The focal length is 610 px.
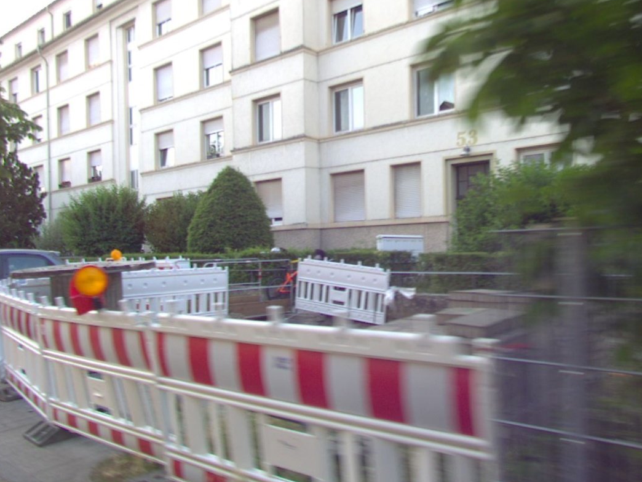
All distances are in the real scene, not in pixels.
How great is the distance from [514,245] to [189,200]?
50.8 ft

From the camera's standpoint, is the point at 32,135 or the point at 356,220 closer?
the point at 32,135

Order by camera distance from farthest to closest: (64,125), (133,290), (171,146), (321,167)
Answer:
(64,125), (171,146), (321,167), (133,290)

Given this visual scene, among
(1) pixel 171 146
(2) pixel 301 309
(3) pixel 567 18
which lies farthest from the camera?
(1) pixel 171 146

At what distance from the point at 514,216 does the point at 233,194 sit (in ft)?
31.0

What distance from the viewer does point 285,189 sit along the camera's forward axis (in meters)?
22.1

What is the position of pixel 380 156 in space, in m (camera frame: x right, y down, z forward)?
(1.95, -2.67, 19.96)

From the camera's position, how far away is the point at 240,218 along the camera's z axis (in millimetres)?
17416

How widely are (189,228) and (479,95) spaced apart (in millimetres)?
16941

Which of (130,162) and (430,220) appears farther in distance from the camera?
(130,162)

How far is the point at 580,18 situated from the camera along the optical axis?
4.83 ft

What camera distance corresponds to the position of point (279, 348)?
8.58 m

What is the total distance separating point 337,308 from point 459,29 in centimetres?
1008

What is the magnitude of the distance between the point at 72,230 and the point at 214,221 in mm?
7485

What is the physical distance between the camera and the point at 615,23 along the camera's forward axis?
163 cm

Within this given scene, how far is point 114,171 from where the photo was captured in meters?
32.6

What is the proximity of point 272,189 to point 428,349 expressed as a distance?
15814 mm

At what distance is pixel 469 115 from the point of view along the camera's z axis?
1.76m

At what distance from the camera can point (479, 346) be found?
8.70 metres

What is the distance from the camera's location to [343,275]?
1139 cm

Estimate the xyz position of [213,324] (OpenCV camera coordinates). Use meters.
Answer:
(-1.62, 1.23, 9.34)

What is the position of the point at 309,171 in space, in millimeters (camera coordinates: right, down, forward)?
(-365, -2346, 21594)

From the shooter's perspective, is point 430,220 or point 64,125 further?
point 64,125
